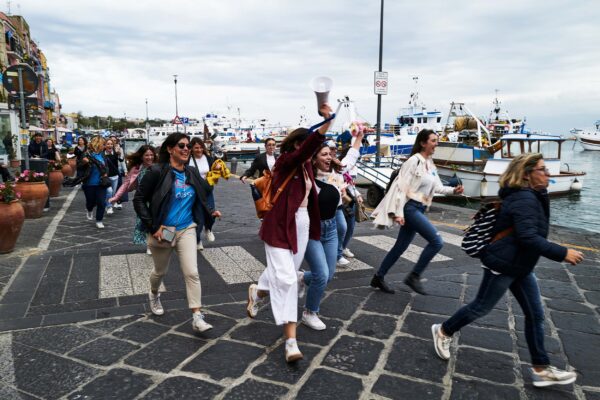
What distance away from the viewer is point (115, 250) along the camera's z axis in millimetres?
6355

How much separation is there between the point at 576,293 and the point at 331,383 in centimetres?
334

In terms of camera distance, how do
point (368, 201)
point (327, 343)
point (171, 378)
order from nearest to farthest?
point (171, 378)
point (327, 343)
point (368, 201)

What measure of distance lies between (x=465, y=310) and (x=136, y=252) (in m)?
4.68

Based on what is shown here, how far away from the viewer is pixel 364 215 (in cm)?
575

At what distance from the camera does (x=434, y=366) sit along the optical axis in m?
3.15

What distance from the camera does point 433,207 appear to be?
37.1 feet

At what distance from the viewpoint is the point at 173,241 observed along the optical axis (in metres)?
3.67

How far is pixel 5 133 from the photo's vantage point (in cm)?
1594

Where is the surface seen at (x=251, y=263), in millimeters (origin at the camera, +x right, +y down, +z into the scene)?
(-638, 835, 5809)

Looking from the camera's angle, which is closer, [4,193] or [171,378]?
[171,378]

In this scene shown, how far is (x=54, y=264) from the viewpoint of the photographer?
555cm

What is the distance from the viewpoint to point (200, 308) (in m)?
3.76

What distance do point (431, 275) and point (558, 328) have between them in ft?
5.50

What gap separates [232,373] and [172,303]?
152 centimetres

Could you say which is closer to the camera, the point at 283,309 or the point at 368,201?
the point at 283,309

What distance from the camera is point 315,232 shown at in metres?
3.53

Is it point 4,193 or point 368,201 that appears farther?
point 368,201

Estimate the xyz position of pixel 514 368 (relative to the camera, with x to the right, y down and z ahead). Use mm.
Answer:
(1533, 1204, 3154)

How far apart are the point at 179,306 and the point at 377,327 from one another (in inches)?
74.0

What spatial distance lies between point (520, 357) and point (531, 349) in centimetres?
41

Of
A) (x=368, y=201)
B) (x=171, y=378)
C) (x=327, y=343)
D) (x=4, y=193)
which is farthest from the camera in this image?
(x=368, y=201)

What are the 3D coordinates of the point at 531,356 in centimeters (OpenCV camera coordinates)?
(155, 105, 296)
